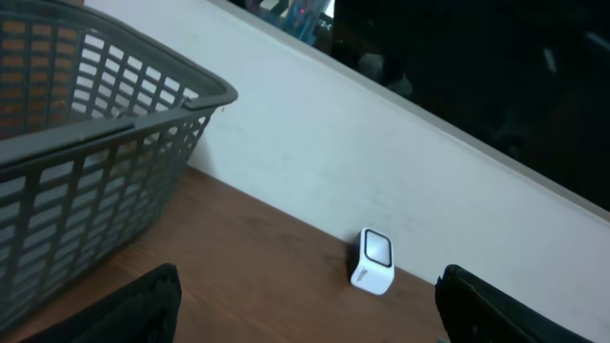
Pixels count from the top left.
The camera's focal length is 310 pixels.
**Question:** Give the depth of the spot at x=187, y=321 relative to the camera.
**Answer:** It's 42.9 centimeters away.

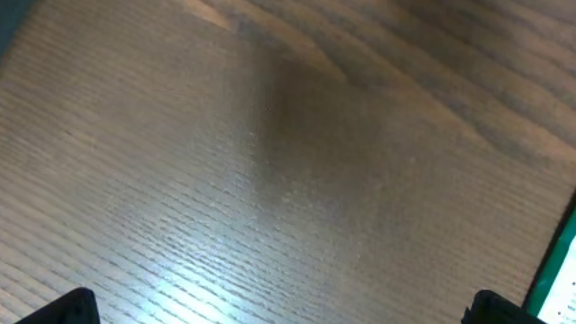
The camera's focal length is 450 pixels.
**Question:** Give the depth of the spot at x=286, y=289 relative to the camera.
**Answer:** It's 21.5 centimeters away.

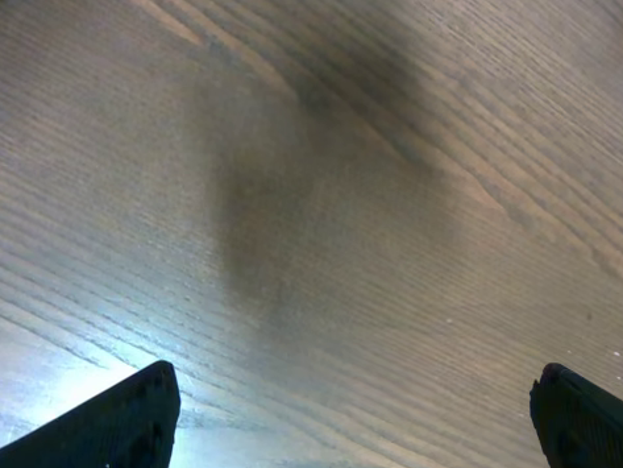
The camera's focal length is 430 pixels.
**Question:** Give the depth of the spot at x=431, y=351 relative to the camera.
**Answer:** It's 26.7 centimeters away.

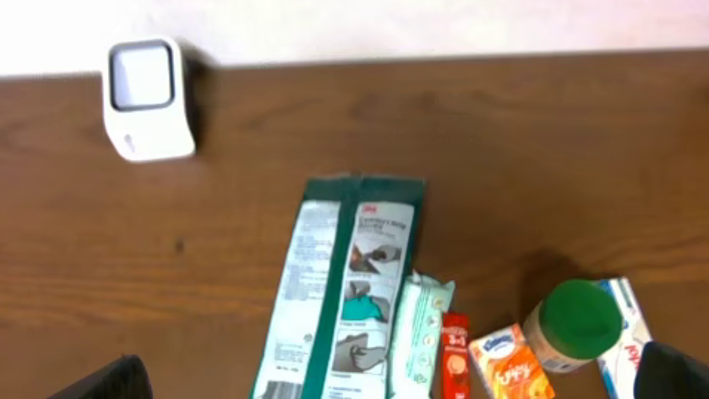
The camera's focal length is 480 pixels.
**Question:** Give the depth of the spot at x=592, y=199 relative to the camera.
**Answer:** It's 55.0 centimeters away.

